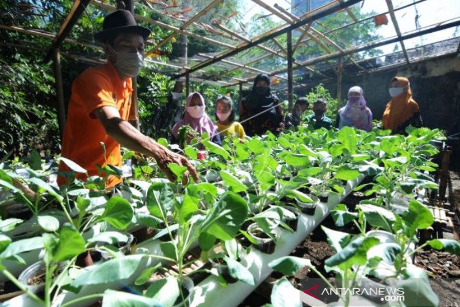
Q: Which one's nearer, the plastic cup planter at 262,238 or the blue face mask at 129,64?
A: plastic cup planter
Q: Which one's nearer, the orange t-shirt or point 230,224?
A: point 230,224
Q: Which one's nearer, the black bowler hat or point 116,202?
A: point 116,202
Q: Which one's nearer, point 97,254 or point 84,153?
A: point 97,254
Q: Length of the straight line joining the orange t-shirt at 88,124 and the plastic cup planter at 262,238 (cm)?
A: 103.0
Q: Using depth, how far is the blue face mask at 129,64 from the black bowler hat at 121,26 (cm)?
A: 18.6
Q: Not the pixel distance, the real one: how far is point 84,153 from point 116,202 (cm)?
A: 87.1
